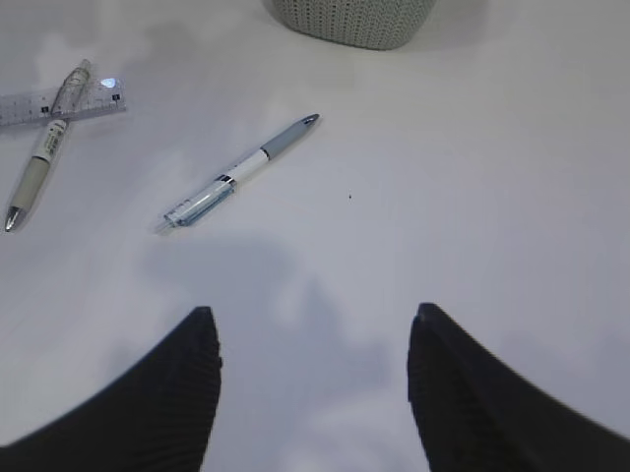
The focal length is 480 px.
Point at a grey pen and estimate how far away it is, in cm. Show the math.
Position in the image: (198, 206)
Opposite edges: (162, 231), (319, 116)
Apparent size = sqrt((319 - 162)^2 + (231 - 116)^2) = 195 px
Physical size: about 14.3 cm
Distance from the camera = focal length * physical size / apparent size = 480 * 14.3 / 195 = 35.2 cm
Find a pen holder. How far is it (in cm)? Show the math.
Position in the image: (381, 25)
Opposite edges: (286, 25), (420, 25)
Apparent size = 420 - 286 = 134 px
Physical size: about 11.1 cm
Distance from the camera = focal length * physical size / apparent size = 480 * 11.1 / 134 = 39.8 cm
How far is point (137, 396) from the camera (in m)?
0.079
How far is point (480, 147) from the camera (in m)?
0.372
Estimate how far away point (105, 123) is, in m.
0.363
